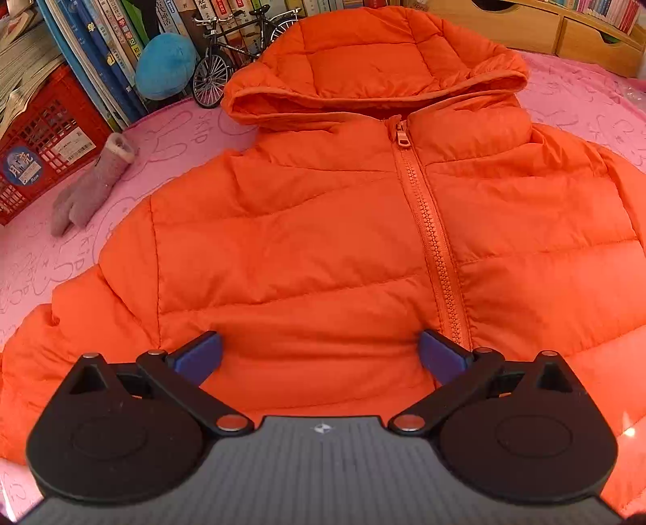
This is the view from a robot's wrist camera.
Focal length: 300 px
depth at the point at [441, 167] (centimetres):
16.5
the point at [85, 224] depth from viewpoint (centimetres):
24.2
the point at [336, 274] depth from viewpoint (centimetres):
14.9
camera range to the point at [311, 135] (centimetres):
18.1
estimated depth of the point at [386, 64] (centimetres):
22.3
